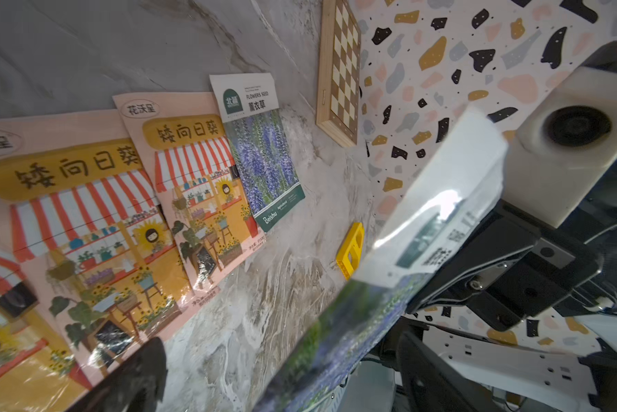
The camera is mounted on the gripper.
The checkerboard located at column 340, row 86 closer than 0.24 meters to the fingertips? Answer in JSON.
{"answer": false}

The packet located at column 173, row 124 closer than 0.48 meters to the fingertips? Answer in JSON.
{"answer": true}

